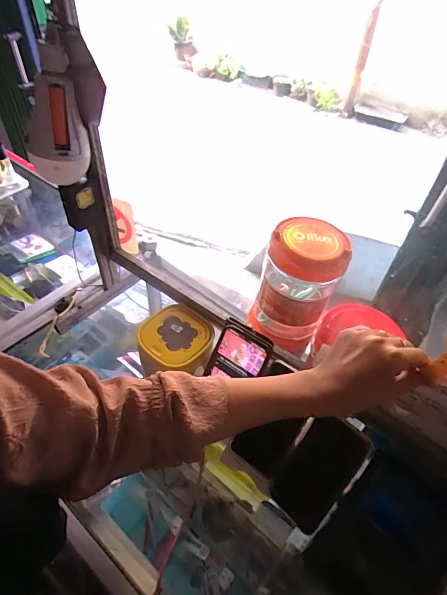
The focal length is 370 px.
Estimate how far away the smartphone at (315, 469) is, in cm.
48.4
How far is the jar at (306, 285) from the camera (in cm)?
52.9
